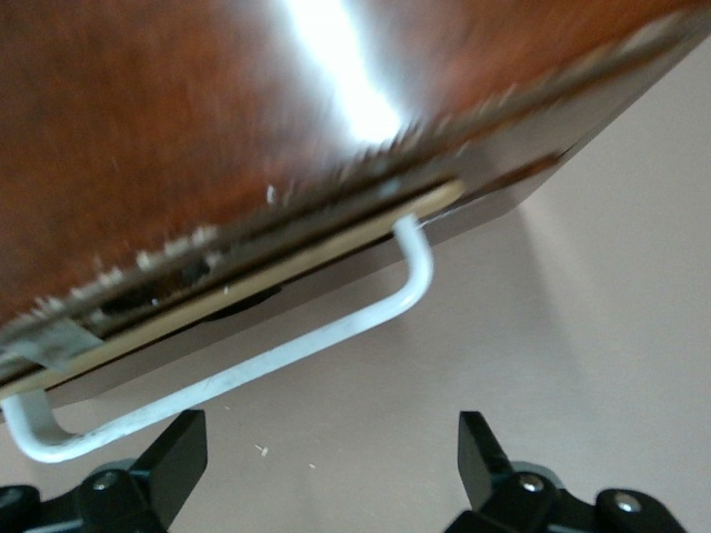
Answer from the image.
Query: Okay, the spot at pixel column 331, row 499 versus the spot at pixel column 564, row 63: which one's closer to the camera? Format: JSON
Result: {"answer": "spot at pixel column 564, row 63"}
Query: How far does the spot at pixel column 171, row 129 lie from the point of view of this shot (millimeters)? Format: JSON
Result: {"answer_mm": 106}
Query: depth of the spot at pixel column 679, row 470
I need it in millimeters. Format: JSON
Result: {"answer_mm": 286}
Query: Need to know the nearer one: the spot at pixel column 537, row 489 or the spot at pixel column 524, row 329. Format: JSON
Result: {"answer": "spot at pixel column 537, row 489"}
